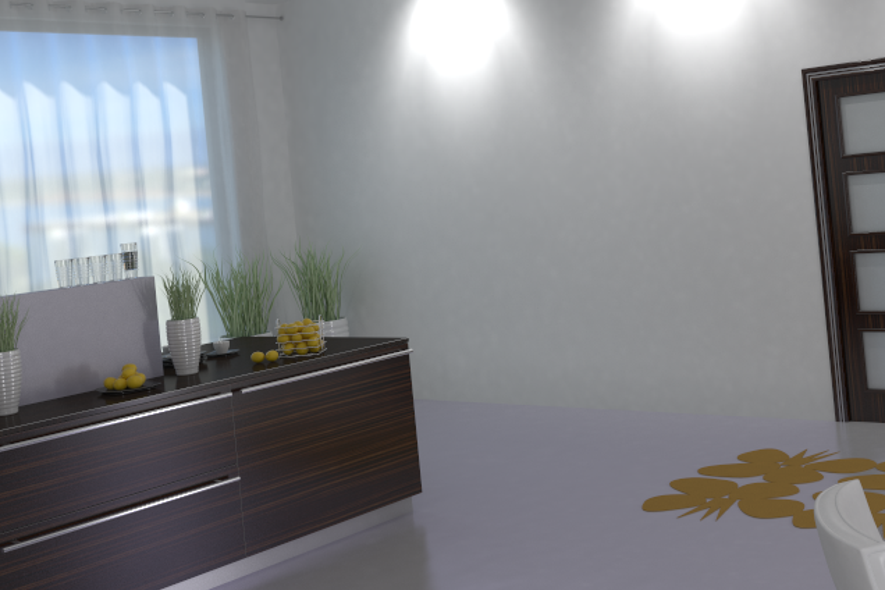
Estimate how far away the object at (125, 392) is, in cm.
514.6
